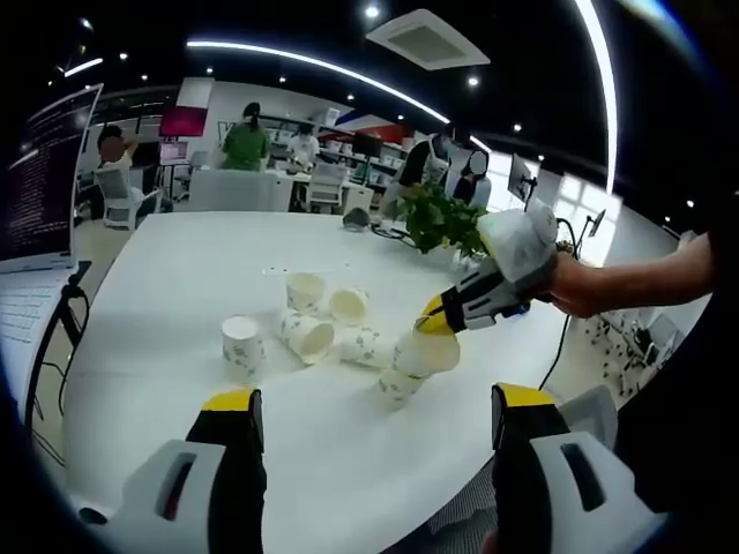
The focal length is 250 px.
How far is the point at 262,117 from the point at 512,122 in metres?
4.46

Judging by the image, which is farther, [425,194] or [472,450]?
[425,194]

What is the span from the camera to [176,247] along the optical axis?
54.3cm

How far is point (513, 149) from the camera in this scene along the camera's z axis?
419.9 centimetres

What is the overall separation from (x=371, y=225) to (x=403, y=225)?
275 millimetres

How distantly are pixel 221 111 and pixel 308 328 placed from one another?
179.33 inches

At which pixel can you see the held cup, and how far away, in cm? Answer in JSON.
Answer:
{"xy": [407, 367], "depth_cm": 28.4}

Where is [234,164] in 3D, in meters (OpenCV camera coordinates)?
(-1.264, -1.013, 1.750)

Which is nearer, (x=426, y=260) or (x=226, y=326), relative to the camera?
(x=226, y=326)

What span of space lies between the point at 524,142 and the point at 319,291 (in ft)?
17.00

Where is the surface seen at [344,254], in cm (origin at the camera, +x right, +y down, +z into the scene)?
(-10.7, -7.8, 82.5)

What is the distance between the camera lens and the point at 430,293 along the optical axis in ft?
2.36

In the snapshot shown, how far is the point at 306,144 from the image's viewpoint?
3132 millimetres

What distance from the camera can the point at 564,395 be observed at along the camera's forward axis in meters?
1.41

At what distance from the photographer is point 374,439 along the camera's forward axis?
0.27 metres

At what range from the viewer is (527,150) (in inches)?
158.22

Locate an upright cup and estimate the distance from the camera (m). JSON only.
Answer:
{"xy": [305, 292], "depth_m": 0.410}

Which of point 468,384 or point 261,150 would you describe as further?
point 261,150

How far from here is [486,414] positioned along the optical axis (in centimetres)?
33.9
